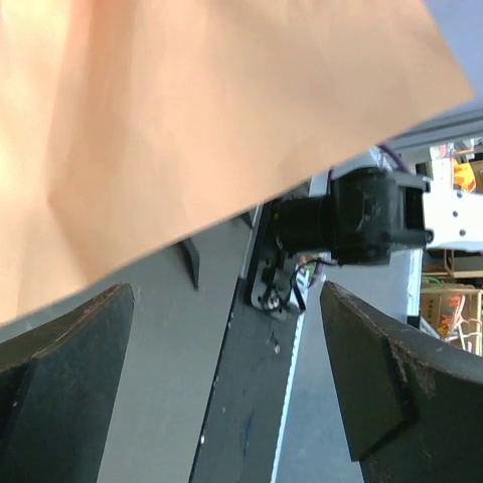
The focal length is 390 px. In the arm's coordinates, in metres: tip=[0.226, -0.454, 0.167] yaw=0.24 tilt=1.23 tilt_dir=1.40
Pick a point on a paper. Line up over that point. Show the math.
Paper: at (74, 135)
Where the gripper would land: (53, 300)
Gap right in the image ≈ 0.002 m
Gap up in the image ≈ 0.108 m
Image right, in the arm's axes = (cos(yaw), sin(yaw)) = (cos(0.24), sin(0.24)) = (0.971, 0.238)
Image up, in the arm's axes = (-sin(yaw), cos(yaw)) = (-0.238, 0.971)
Move = gap right · image right + gap up · image up = 0.002 · (0.971, 0.238) + 0.108 · (-0.238, 0.971) = (-0.024, 0.105) m
Goal = tip + move = (0.226, -0.454) + (-0.024, 0.105) = (0.202, -0.349) m
Length of the move = √((-0.024)² + 0.105²) = 0.108 m
Lined up before the move (within 0.02 m)? 0.108 ≥ 0.02, so no
